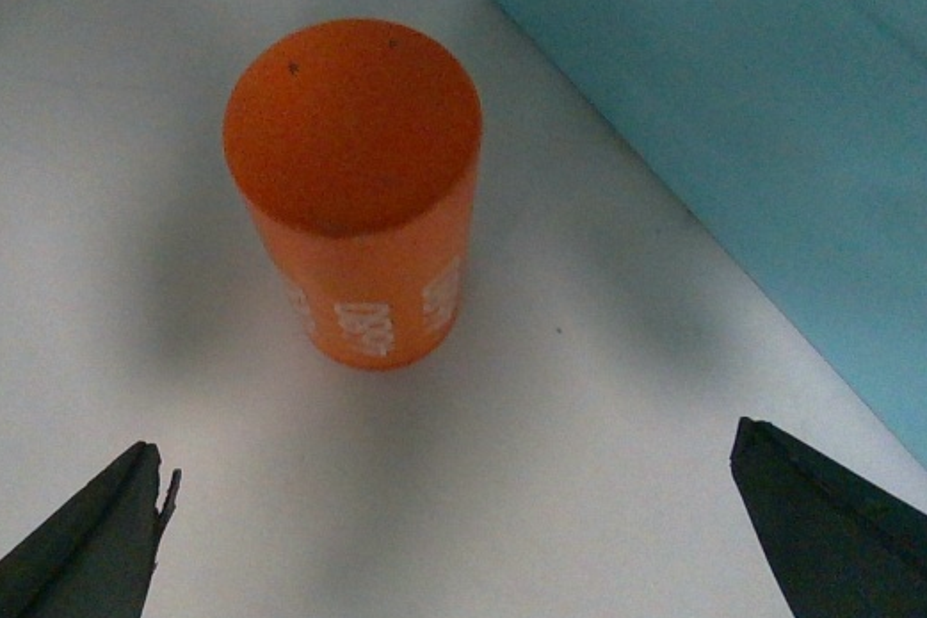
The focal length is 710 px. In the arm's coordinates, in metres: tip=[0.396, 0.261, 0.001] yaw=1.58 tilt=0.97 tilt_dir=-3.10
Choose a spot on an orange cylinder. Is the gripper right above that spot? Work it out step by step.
Orange cylinder: at (353, 121)
Going straight down, the gripper lands at: (405, 525)
Offset right in the picture ~ -0.010 m
Offset up in the picture ~ 0.054 m
Picture right, in the arm's axes = (cos(yaw), sin(yaw)) = (cos(1.58), sin(1.58)) = (-0.009, 1.000)
Picture up, in the arm's axes = (-sin(yaw), cos(yaw)) = (-1.000, -0.009)
Move = offset right * picture right + offset up * picture up = -0.010 * (-0.009, 1.000) + 0.054 * (-1.000, -0.009) = (-0.054, -0.010) m
Target = tip + move = (0.396, 0.261) + (-0.054, -0.010) = (0.342, 0.251) m
Distance to move = sqrt((-0.054)**2 + (-0.010)**2) = 0.055 m
Lined up (within 0.02 m)? 0.055 >= 0.02, so no
